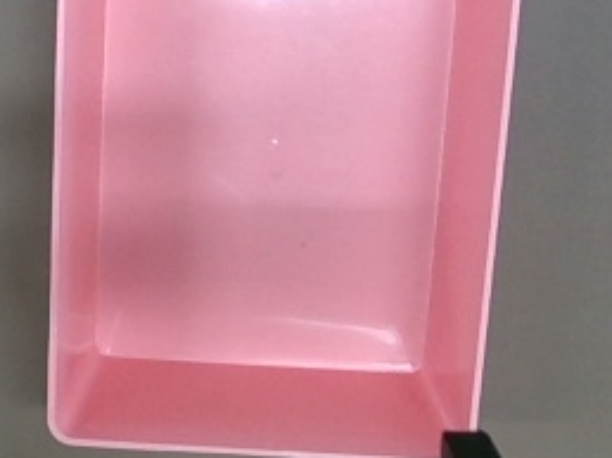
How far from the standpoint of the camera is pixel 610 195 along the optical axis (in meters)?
0.609

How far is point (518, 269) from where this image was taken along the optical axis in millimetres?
619

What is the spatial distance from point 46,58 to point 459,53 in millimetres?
258

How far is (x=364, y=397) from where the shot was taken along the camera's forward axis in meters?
0.601

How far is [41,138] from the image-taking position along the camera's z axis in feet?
1.887

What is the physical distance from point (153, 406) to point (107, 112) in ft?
0.603

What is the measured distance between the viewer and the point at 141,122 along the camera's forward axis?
0.578 meters

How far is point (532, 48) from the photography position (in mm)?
580

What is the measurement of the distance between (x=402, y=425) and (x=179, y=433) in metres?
0.133

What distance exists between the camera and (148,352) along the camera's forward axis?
62.1 cm

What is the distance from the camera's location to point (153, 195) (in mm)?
592

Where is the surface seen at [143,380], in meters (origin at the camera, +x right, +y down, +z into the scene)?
(-0.104, 0.096, 0.594)

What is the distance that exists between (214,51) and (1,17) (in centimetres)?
13.6

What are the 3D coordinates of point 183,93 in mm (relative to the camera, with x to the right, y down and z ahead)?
(-78, -86, 574)

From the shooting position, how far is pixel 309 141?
1.926ft

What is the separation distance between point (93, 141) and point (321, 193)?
149 millimetres

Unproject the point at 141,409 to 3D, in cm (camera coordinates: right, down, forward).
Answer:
(-10.0, 10.7, 56.3)

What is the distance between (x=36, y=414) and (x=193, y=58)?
0.864ft
